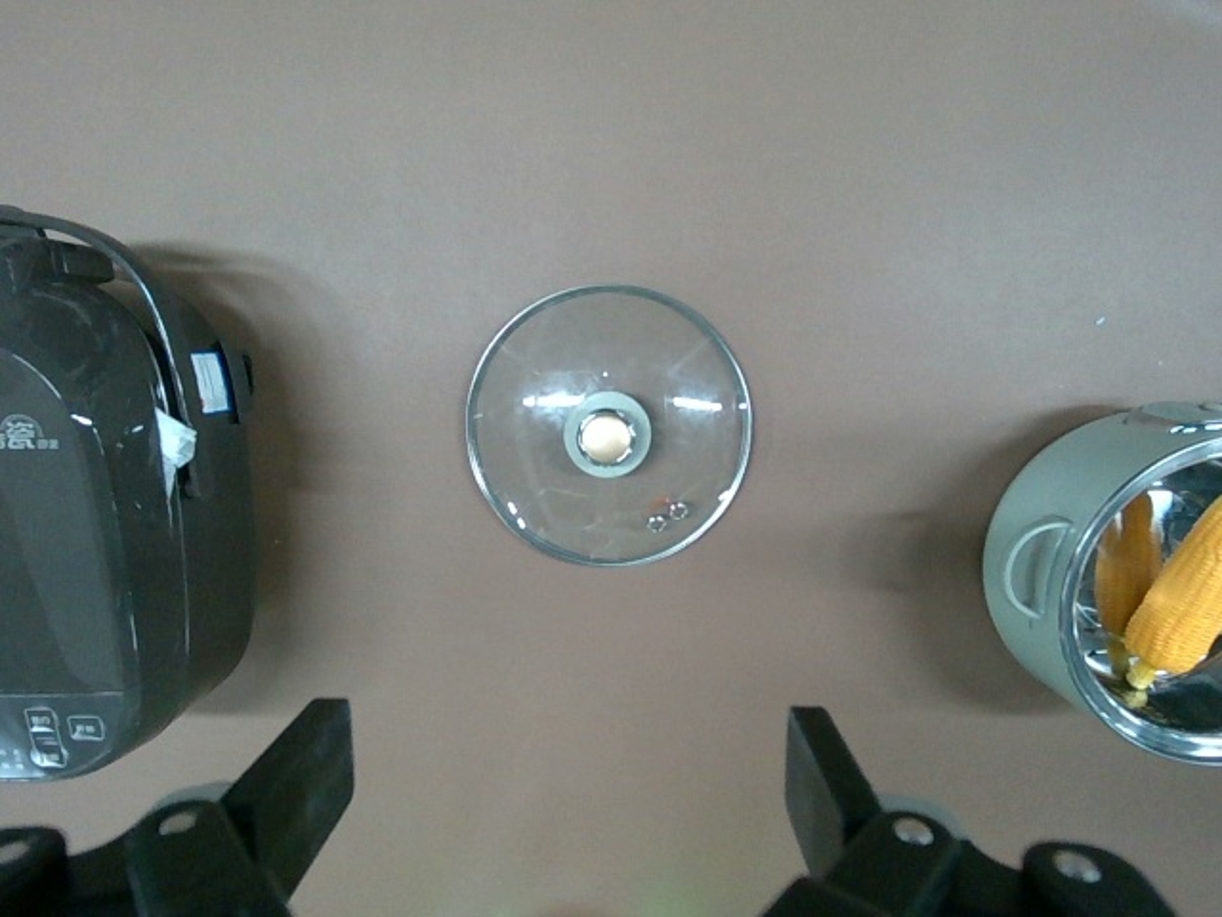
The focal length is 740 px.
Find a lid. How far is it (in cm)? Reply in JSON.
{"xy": [608, 405], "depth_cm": 59.7}
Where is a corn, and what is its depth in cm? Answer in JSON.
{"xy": [1173, 629], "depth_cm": 54.1}
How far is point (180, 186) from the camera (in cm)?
60.9
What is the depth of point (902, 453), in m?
0.627
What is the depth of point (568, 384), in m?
0.627
